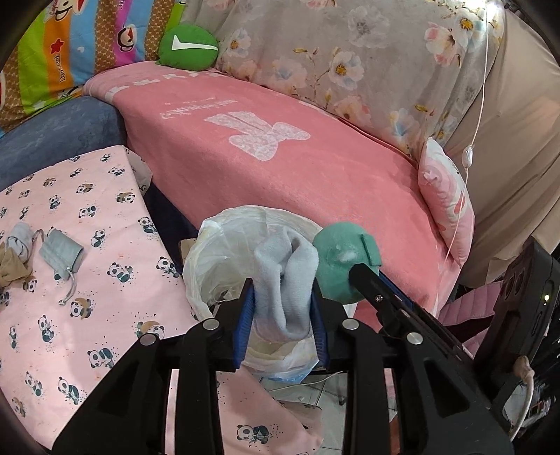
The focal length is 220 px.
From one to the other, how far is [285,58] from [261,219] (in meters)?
0.88

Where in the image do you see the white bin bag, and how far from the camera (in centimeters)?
[217, 259], 33.4 centimeters

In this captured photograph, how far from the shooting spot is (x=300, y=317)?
0.345ft

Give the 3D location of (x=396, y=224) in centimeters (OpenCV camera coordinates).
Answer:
(26.7, -0.7, 44.5)

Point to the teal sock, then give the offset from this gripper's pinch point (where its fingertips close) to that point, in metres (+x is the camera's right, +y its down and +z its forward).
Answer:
[341, 263], offset (0.049, -0.006, 0.037)

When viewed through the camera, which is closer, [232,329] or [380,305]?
[232,329]

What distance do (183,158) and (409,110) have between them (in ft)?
2.85

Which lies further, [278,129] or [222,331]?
[278,129]

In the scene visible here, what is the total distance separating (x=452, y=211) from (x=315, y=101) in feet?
2.48

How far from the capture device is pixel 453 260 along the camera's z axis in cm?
60.5

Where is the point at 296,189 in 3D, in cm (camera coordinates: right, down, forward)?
(3.1, -7.2, 39.9)

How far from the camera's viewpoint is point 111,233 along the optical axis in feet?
0.80

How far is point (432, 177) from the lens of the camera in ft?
1.60

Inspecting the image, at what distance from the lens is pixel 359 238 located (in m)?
0.17

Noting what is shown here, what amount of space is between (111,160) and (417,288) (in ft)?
2.25

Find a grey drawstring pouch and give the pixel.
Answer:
(61, 254)

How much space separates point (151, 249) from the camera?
25.6 cm

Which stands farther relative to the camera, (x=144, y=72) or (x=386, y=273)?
(x=144, y=72)

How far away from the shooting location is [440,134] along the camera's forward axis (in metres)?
0.66

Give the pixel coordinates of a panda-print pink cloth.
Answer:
[70, 315]

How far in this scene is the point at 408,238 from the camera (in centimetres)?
43.1

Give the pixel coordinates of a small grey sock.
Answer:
(19, 242)

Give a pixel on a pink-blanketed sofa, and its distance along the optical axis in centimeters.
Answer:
(280,168), 42.3 centimeters
